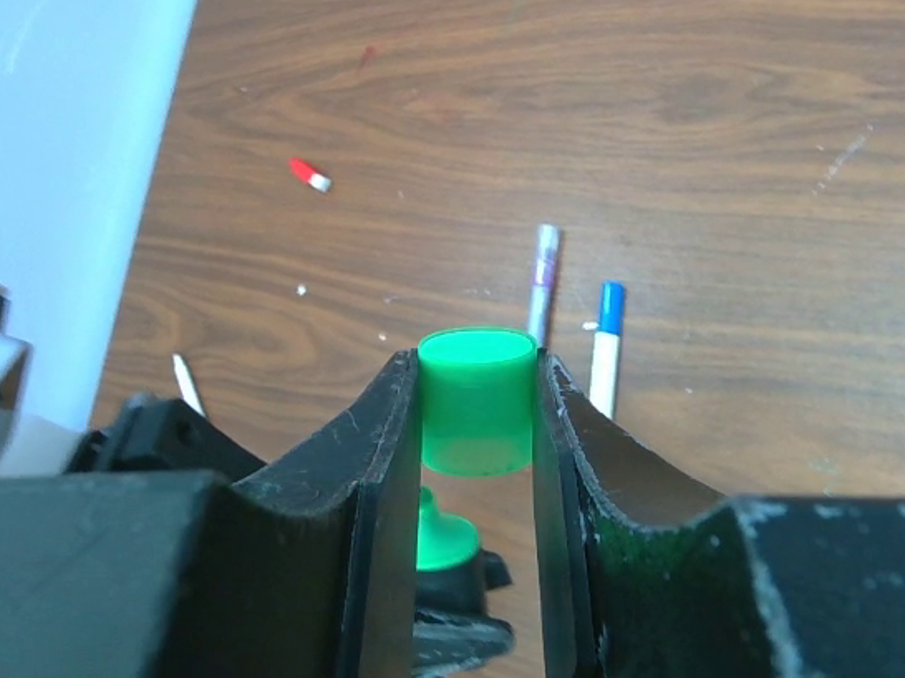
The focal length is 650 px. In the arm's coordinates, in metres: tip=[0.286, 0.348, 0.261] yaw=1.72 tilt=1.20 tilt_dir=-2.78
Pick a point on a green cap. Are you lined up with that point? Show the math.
Green cap: at (476, 388)
Where the gripper would land, going straight down: (477, 368)
Gap right in the image ≈ 0.006 m
Gap up in the image ≈ -0.006 m
Image right, in the arm's axes = (cos(yaw), sin(yaw)) = (cos(1.72), sin(1.72)) = (-0.149, 0.989)
Image up, in the arm's axes = (-sin(yaw), cos(yaw)) = (-0.989, -0.149)
Move = gap right * image right + gap up * image up = 0.006 * (-0.149, 0.989) + (-0.006) * (-0.989, -0.149) = (0.005, 0.007) m
Goal = tip + move = (0.286, 0.348) + (0.005, 0.007) = (0.291, 0.355) m
Distance to move = sqrt(0.005^2 + 0.007^2) = 0.009 m
Lined up (within 0.02 m)? 0.009 < 0.02, so yes
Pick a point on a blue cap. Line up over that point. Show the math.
Blue cap: at (612, 292)
Where the gripper would land, going straight down: (477, 368)
Gap right in the image ≈ -0.038 m, ignoring height (the point only appears right of the landing spot because of the viewpoint)
Gap up in the image ≈ 0.077 m
Image right, in the arm's axes = (cos(yaw), sin(yaw)) = (cos(1.72), sin(1.72)) = (-0.149, 0.989)
Image up, in the arm's axes = (-sin(yaw), cos(yaw)) = (-0.989, -0.149)
Move = gap right * image right + gap up * image up = -0.038 * (-0.149, 0.989) + 0.077 * (-0.989, -0.149) = (-0.070, -0.049) m
Goal = tip + move = (0.286, 0.348) + (-0.070, -0.049) = (0.216, 0.299) m
Distance to move = sqrt((-0.070)^2 + (-0.049)^2) = 0.085 m
Lined up already (within 0.02 m)? 0.085 >= 0.02, so no
